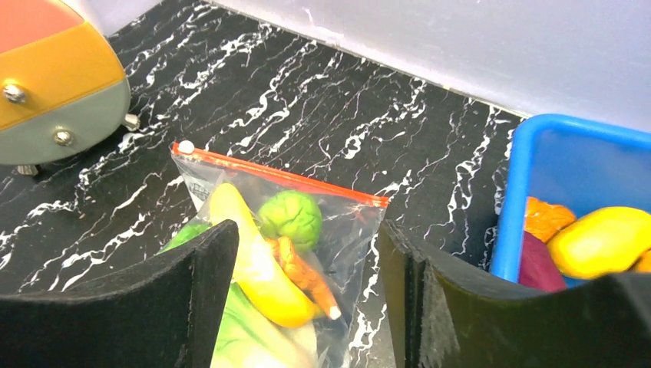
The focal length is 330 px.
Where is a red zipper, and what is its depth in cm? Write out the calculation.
Pixel: (374, 199)
Endpoints: (171, 149), (387, 205)
Apparent size = √((387 − 171)² + (205 − 149)²) = 223 px
Physical size ≈ 27.5 cm
Distance = focal length × physical size / apparent size = 330 × 27.5 / 223 = 40.7 cm
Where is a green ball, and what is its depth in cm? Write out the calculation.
Pixel: (290, 212)
Endpoints: (262, 204), (320, 230)
Apparent size = √((320 − 262)² + (230 − 204)²) = 64 px
Physical size ≈ 6.3 cm
Distance = focal length × physical size / apparent size = 330 × 6.3 / 64 = 32.5 cm
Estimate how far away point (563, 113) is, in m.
0.478
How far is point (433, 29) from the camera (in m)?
0.500
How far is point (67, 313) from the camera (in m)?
0.048
